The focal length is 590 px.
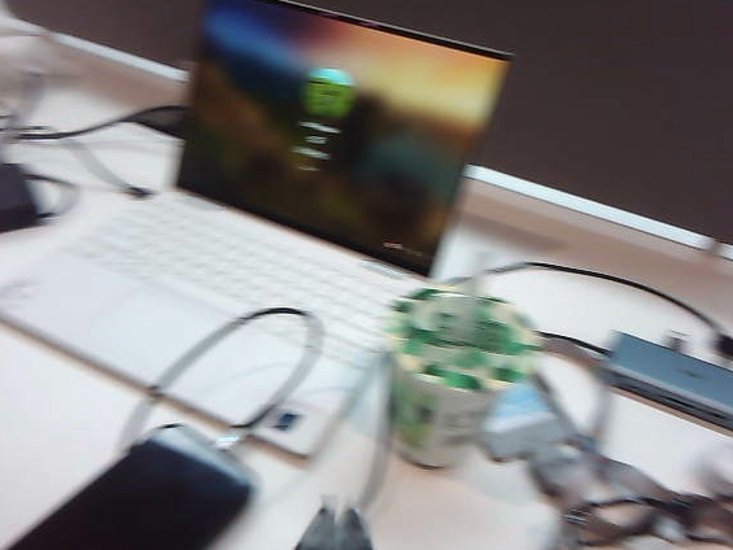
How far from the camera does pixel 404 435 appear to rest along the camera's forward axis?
14.18 inches

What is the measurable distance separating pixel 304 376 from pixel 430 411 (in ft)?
0.391

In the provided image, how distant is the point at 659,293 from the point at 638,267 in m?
0.042

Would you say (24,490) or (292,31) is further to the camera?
(292,31)

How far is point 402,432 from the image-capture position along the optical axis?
1.184 ft

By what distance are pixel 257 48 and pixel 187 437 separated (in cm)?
35.7

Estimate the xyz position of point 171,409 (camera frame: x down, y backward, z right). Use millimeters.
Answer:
(89, -395, -128)

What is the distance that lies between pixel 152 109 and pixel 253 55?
0.271 meters

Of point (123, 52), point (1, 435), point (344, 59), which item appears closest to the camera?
point (1, 435)

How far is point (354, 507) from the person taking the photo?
0.350 m

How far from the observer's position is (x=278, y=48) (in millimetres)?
543

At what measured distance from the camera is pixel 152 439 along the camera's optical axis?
365 mm

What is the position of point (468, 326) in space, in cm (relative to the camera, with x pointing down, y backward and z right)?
(2.9, -33.6, 5.9)

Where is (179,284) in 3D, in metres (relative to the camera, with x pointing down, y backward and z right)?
(0.008, -0.493, -0.154)

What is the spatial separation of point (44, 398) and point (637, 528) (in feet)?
1.240

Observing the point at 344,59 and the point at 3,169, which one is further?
the point at 3,169

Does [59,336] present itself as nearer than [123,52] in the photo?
Yes

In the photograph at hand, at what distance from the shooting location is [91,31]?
0.889m

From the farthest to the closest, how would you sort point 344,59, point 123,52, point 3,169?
point 123,52
point 3,169
point 344,59

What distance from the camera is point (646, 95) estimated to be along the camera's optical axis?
0.557m

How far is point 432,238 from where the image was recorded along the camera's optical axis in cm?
51.5

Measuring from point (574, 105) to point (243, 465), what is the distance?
466 mm

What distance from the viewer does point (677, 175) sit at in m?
0.580
